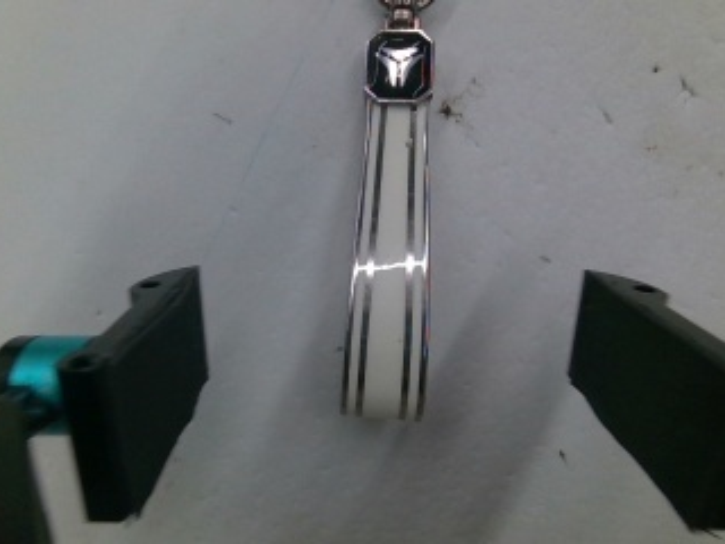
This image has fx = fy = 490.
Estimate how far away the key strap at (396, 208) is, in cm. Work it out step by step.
Actual size ≈ 1.5 cm
Endpoints: (358, 207), (426, 210)
Apparent size = √((426 − 358)² + (210 − 207)²) = 68 px
Distance from the camera = focal length × actual size / apparent size = 490 × 1.5 / 68 = 10.8 cm
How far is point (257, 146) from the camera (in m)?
0.12
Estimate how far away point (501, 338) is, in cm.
11.8
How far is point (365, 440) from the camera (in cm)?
11.9
